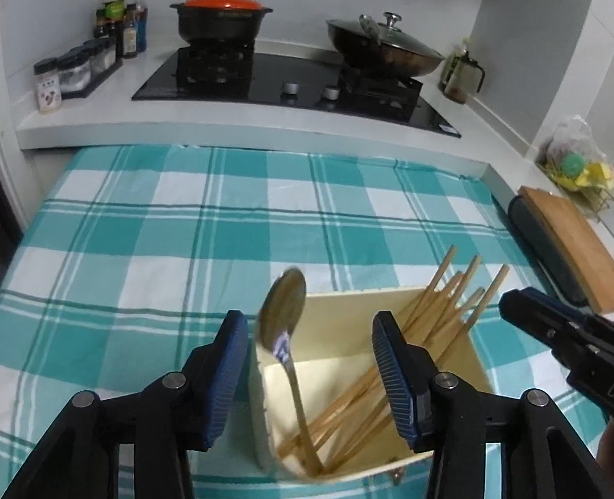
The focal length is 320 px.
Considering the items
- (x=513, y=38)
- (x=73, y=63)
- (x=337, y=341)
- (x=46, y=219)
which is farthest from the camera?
(x=513, y=38)

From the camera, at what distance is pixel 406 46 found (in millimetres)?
597

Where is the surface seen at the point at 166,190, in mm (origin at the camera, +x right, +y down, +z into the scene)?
(-212, -87, 444)

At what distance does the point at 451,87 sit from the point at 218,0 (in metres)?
0.821

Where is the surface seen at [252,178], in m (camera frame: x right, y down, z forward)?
(-0.087, -0.113, 0.500)

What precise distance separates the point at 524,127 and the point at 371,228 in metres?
0.672

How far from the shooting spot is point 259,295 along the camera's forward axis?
359 mm

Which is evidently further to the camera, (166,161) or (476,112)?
(476,112)

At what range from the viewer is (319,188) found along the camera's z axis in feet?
1.691

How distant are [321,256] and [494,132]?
2.533 feet

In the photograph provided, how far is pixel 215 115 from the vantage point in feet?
1.705

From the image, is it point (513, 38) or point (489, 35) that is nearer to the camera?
point (513, 38)

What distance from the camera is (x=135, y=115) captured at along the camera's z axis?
1.581 feet

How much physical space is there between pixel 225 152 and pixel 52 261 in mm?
340

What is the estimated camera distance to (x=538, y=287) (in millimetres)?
469

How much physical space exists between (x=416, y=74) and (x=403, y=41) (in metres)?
0.096

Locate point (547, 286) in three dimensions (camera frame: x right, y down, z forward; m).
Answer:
(0.448, 0.073, 0.470)

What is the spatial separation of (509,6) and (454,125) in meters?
0.539

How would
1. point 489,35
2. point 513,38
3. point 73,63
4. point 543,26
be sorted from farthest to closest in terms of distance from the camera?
point 489,35, point 513,38, point 543,26, point 73,63

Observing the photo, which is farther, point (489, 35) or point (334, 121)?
point (489, 35)

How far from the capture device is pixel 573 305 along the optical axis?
395mm

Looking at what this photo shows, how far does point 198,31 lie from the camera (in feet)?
1.860

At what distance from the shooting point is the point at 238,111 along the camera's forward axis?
1.793ft
